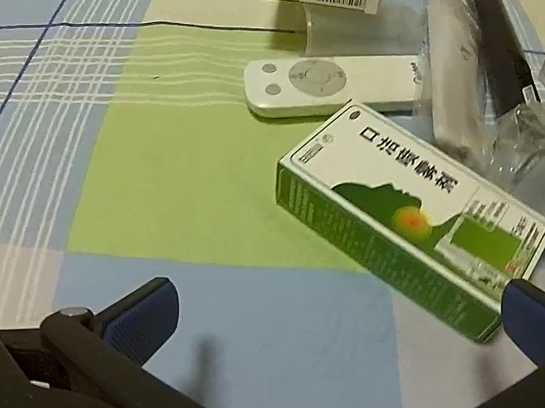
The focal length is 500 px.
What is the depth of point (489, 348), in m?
0.195
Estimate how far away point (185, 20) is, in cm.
30.9
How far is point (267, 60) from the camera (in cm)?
27.6
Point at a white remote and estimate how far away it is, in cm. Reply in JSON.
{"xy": [310, 85], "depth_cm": 26.3}
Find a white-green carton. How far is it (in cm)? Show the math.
Position in the image: (387, 198)
Endpoints: (370, 272), (445, 155)
Span in pixels = √((445 - 370)² + (272 - 155)²) = 139 px
Physical span ≈ 6.1 cm
Depth = focal length × physical span / span in pixels = 500 × 6.1 / 139 = 21.9 cm
